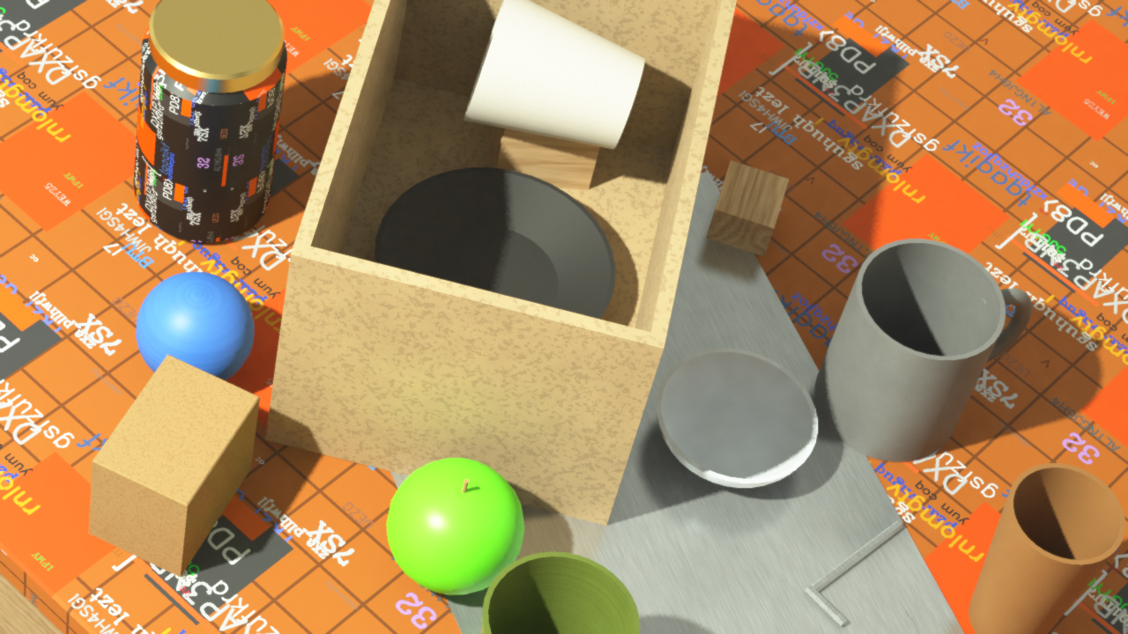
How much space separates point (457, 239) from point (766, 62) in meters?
0.28

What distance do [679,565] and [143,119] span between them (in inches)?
15.76

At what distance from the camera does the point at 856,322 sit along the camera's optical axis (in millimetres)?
1560

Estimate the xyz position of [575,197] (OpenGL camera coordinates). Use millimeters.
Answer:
(7, 74, -1697)

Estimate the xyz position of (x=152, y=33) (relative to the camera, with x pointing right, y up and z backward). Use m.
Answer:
(-0.230, 0.158, -1.528)

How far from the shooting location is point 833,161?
5.762 feet

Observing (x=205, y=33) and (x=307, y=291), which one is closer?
(x=307, y=291)

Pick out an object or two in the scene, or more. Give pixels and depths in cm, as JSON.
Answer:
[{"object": "jar", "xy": [209, 116], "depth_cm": 153.6}, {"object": "cup", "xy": [1060, 527], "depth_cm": 152.7}]

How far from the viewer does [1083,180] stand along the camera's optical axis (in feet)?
5.85

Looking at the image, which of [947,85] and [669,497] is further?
[947,85]

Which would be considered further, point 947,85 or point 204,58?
point 947,85

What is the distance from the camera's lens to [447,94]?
173.1 centimetres

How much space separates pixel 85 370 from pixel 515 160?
297 millimetres

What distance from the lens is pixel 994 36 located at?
1.85 metres

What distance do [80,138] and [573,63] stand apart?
0.31 meters

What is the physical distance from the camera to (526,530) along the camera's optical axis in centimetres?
154.5

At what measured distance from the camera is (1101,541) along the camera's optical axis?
4.920 ft

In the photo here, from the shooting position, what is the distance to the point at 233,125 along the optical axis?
1.55 metres
